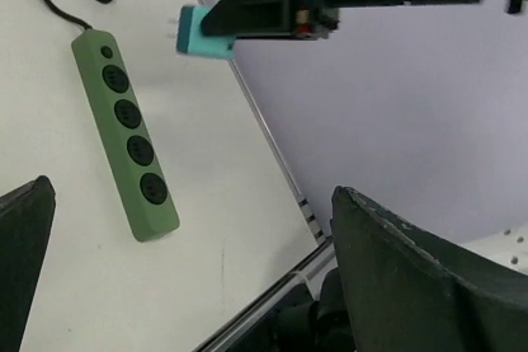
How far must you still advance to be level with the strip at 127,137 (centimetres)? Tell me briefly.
The gripper's remaining advance to be level with the strip at 127,137 is 26.1 centimetres.
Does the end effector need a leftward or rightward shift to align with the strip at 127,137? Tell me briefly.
The strip at 127,137 lies to the gripper's left.
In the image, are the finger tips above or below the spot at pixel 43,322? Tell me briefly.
The finger tips appear above the spot at pixel 43,322 in the image.
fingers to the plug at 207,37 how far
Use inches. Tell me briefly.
The Euclidean distance from the gripper fingertips to the plug at 207,37 is 11.1 inches.
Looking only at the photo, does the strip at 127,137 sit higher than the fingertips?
Yes.
